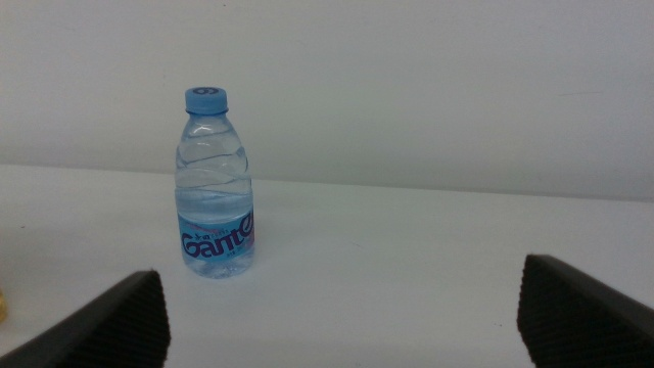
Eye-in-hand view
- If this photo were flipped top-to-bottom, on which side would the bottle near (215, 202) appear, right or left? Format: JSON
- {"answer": "left"}
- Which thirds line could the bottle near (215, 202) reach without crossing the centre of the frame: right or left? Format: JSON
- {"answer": "left"}
